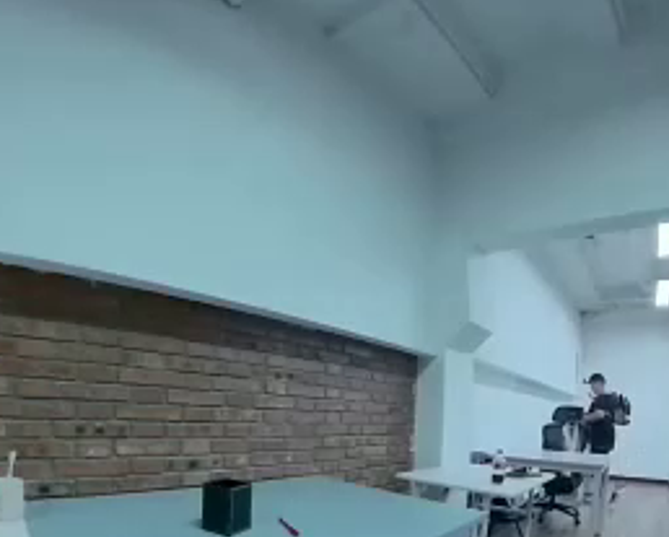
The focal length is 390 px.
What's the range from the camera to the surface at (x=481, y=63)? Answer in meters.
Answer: 2.48 m.
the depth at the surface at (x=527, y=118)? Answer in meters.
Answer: 2.42 m.
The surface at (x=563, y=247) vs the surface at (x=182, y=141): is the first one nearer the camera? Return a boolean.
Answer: False
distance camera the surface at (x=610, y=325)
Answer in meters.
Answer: 5.50 m.
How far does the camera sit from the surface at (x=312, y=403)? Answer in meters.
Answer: 1.63 m.
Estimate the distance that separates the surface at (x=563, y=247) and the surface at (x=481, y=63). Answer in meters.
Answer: 2.81 m.
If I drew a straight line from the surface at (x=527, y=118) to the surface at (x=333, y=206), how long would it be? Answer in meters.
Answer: 1.50 m.
